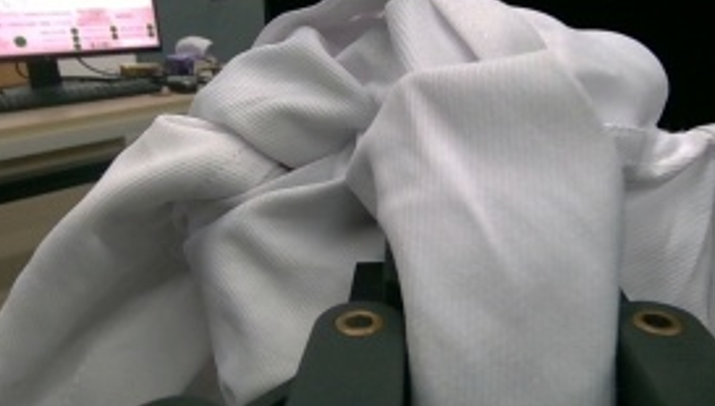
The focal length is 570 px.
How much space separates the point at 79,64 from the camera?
6.173ft

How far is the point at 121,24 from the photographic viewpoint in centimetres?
177.2

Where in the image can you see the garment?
(475, 187)

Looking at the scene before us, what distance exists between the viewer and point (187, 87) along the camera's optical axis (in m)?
1.795

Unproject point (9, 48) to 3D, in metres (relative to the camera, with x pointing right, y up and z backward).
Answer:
(-0.927, 0.415, -1.614)

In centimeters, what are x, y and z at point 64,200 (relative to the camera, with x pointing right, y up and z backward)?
(-67.2, 0.6, -138.1)

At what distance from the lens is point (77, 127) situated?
1324 millimetres

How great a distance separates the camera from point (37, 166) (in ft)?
4.253

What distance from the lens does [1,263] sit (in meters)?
1.336

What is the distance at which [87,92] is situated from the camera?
1.665 m

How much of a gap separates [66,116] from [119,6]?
524 mm

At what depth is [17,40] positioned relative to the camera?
63.76 inches
